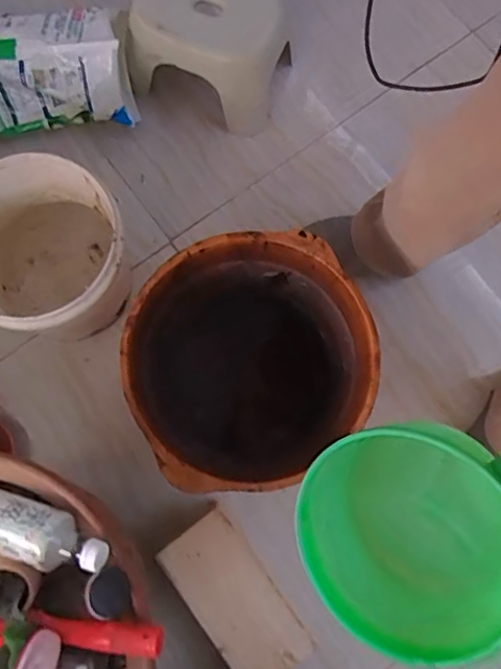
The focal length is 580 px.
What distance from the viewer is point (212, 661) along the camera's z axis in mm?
987

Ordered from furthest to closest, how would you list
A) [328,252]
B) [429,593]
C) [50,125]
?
[50,125], [328,252], [429,593]

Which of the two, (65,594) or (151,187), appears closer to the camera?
(65,594)

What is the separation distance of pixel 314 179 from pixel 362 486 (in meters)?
0.75

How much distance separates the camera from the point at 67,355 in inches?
41.95

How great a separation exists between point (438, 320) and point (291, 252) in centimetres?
38.8

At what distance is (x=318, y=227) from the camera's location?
112.0 cm

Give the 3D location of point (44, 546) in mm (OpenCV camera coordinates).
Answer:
(-222, 225, 642)

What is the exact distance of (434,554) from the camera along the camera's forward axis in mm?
542

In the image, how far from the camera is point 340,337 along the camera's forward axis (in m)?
0.98

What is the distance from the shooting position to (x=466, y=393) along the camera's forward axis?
44.01 inches

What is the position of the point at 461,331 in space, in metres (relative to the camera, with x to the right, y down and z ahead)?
(0.401, -0.008, 1.123)

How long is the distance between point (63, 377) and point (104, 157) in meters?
0.45

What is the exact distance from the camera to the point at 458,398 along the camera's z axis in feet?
3.67

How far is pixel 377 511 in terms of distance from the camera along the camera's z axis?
558 millimetres

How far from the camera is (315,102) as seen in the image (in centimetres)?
116.8

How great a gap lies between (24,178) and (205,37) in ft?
1.36

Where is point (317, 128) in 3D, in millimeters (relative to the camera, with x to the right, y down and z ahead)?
(138, -425, 1171)

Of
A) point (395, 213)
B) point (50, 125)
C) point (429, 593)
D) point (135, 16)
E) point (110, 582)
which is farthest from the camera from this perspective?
point (50, 125)

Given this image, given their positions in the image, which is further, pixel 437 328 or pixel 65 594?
pixel 437 328

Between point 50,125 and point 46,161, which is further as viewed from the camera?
point 50,125

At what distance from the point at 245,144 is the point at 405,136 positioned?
323 mm

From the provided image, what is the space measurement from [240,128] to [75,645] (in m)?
0.93
